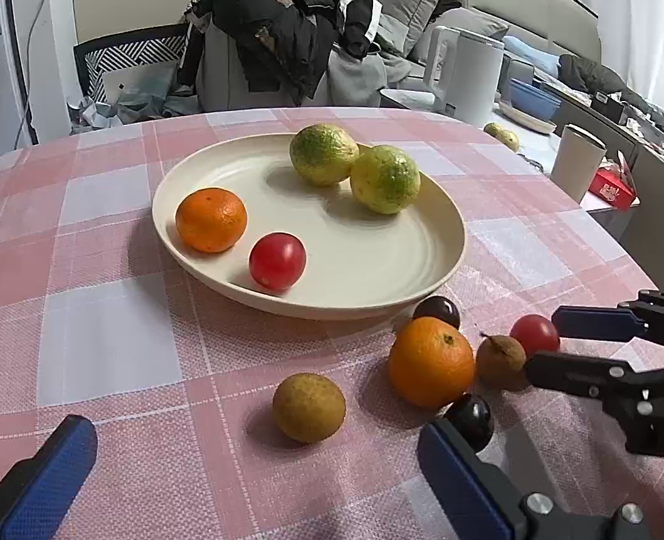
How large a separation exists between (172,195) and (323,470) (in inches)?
8.32

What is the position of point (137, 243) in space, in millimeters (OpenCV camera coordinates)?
(-137, -22, 248)

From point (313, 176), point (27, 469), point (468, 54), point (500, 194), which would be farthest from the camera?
point (468, 54)

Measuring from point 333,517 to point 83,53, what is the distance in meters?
2.02

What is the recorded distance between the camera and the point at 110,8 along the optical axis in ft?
4.11

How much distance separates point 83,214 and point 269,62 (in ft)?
3.24

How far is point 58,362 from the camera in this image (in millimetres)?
165

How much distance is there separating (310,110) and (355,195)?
26.5cm

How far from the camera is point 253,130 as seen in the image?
42.4 cm

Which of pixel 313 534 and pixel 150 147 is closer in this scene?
pixel 313 534

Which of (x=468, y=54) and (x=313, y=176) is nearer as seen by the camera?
(x=313, y=176)

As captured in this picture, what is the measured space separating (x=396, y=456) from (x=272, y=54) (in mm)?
1162

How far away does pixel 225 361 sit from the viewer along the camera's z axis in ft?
0.62

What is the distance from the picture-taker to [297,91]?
1141 mm

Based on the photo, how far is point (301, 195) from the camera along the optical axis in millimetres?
314

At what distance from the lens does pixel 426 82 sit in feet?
3.02

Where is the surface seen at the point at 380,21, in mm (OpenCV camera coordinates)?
(247, -1017, 1342)

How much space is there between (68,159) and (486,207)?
1.458 feet

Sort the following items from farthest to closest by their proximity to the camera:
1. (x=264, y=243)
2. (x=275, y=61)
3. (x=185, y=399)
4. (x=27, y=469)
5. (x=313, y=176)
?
(x=275, y=61) → (x=313, y=176) → (x=264, y=243) → (x=185, y=399) → (x=27, y=469)

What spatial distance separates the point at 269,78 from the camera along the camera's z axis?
1134 millimetres

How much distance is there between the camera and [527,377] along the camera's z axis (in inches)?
7.32

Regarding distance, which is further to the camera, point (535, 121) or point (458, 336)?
point (535, 121)

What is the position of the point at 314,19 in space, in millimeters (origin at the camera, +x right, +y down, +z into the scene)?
(-15, -853, 1111)
